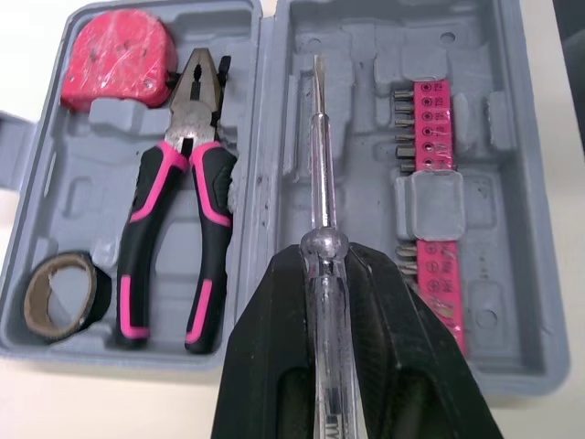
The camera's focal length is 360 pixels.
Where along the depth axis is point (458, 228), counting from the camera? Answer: 0.146 m
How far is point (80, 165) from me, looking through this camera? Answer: 0.195 m
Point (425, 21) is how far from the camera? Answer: 0.190 m
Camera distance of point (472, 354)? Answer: 0.146 m
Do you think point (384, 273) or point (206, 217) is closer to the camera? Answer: Point (384, 273)
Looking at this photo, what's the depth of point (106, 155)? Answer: 0.194 m
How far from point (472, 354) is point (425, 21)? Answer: 0.167 m
